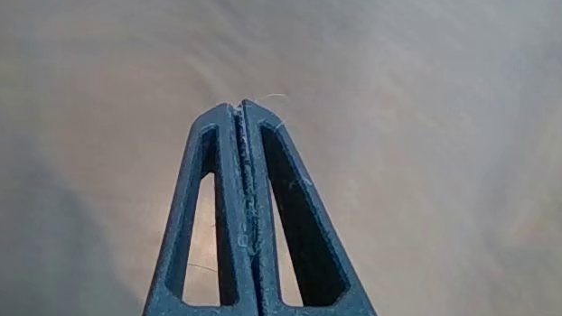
[request] what is distance between pixel (452, 148) and pixel (373, 117)
A: 10.4cm
B: 6.9cm
C: 4.6cm
[reply] B
[request] From the viewpoint of this shot, is pixel (373, 117) under 30cm away?
A: Yes
B: No
[reply] B
[request] Guess how far pixel (168, 138) is from the lens.
A: 22.1cm
B: 48.4cm
[reply] B
[request] How far back from the lens is pixel (452, 148)?
A: 105.7cm
B: 23.3cm
C: 49.6cm
D: 10.9cm
[reply] C
[request] What distance is pixel (154, 200) from the camera at?
A: 94.2cm
B: 50.4cm
[reply] B
[request] Tell me the distance from the viewpoint to pixel (501, 93).
A: 48.2cm
B: 22.5cm
[reply] A
